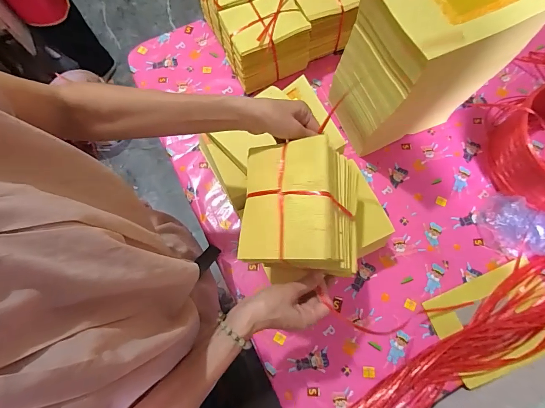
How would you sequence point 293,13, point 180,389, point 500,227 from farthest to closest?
point 293,13 > point 500,227 > point 180,389

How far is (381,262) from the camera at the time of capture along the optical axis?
627 millimetres

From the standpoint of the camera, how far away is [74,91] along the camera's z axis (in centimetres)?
36.0

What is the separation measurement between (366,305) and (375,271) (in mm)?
68

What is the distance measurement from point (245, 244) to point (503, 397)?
482mm

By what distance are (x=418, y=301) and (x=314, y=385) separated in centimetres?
25.0

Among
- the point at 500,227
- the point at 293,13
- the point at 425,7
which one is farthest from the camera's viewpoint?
the point at 293,13

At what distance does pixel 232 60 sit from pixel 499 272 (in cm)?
71.0

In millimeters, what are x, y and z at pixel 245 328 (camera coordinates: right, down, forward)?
(-31, 147, 373)

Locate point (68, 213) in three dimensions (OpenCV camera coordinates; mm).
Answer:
(-153, 7, 243)

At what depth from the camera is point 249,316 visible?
379mm

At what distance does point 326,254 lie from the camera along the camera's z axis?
14.09 inches

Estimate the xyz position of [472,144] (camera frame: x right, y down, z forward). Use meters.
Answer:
(0.446, -0.133, 0.686)

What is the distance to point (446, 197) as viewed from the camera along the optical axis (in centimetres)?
66.0

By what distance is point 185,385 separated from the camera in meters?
0.361

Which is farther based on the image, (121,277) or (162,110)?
(162,110)

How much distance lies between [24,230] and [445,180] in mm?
710

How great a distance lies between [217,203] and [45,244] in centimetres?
45.8

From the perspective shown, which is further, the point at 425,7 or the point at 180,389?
the point at 425,7

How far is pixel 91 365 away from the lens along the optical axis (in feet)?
0.686

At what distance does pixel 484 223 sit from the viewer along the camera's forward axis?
632mm

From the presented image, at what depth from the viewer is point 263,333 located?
0.603m

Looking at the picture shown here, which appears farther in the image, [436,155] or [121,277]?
[436,155]
